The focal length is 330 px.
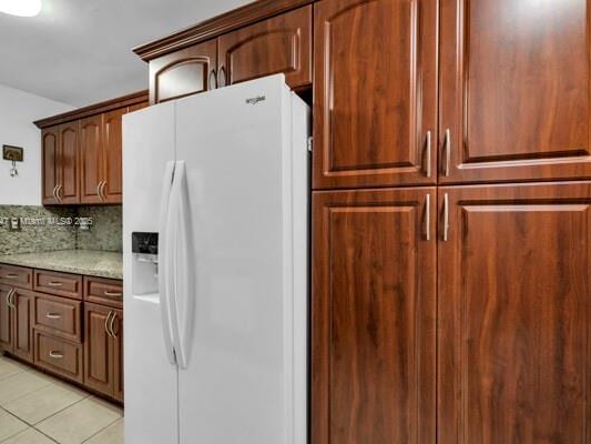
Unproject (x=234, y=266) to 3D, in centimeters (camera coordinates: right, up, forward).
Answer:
(-22, -16, 120)

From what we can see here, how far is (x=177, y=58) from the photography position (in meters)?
1.67

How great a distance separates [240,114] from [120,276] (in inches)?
55.8

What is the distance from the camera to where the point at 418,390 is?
3.65 ft

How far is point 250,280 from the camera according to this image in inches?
45.9

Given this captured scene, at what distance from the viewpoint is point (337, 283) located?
1250 mm

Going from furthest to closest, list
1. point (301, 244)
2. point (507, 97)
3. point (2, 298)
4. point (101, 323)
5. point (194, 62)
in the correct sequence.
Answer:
point (2, 298), point (101, 323), point (194, 62), point (301, 244), point (507, 97)

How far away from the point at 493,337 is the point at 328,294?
555 mm

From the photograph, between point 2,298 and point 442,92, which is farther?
point 2,298

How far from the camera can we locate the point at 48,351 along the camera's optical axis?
2534mm

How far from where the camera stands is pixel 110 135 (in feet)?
8.74

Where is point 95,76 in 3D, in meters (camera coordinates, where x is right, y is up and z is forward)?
(-1.64, 1.20, 2.73)

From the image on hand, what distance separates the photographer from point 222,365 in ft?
4.07

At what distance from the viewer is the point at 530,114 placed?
965mm

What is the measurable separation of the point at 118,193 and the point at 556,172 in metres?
2.74

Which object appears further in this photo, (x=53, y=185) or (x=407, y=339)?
(x=53, y=185)

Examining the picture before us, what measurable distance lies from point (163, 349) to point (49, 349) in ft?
5.87

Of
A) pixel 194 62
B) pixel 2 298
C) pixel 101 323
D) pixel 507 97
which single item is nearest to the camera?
pixel 507 97

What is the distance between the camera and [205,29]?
1.55 m

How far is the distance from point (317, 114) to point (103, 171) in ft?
7.19

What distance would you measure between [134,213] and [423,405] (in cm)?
137

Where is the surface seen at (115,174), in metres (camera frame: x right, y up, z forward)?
(-1.43, 0.38, 2.65)

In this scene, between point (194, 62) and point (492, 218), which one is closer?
point (492, 218)
